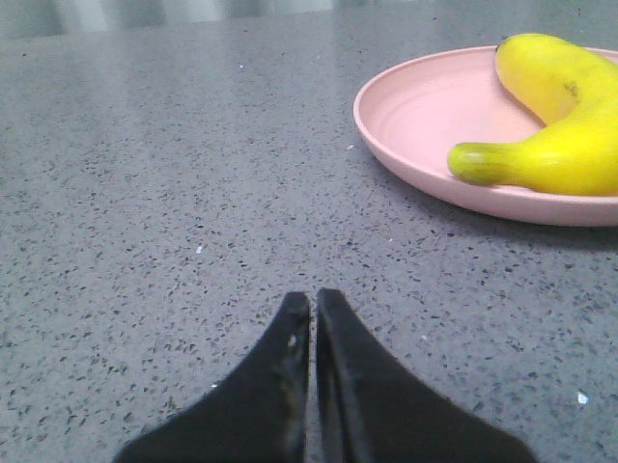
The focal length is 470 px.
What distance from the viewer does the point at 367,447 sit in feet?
0.172

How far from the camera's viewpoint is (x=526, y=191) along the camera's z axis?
7.51 inches

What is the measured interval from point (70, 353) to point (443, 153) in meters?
0.208

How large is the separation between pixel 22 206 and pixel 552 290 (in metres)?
0.265

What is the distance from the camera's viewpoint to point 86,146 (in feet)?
1.071

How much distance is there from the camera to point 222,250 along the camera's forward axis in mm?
219

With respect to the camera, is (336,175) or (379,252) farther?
(336,175)

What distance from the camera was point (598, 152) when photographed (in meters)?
0.185

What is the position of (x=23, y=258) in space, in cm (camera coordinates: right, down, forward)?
(-13.4, 2.2, 22.4)

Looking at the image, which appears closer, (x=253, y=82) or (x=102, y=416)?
(x=102, y=416)

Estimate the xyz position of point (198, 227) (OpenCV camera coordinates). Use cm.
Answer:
(-5.5, 0.7, 23.5)

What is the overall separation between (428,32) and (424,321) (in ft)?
1.332

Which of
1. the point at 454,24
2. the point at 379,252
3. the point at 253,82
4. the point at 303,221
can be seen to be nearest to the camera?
the point at 379,252

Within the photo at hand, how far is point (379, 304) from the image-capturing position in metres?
0.183

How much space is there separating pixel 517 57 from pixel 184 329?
9.84 inches

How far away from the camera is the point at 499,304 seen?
0.587 ft

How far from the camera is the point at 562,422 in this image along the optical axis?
0.139m

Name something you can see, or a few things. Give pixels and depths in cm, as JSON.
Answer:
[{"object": "banana", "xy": [565, 145], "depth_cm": 18.9}, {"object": "pink plate", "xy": [425, 110], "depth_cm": 31.7}]
